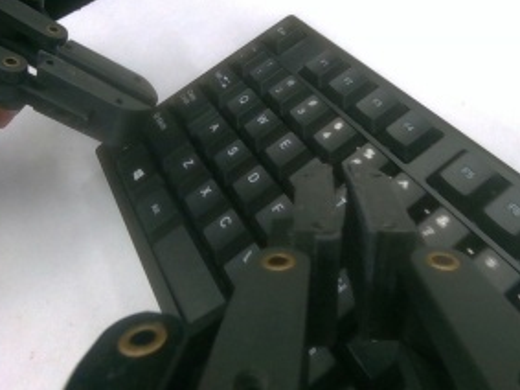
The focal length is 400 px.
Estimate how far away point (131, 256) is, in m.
0.178
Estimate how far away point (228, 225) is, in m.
0.152
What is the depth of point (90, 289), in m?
0.173
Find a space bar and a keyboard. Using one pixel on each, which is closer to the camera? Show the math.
Space bar: at (199, 298), depth ≈ 13.7 cm
Keyboard: at (291, 107), depth ≈ 18.0 cm
Depths: 13.7 < 18.0
Answer: space bar
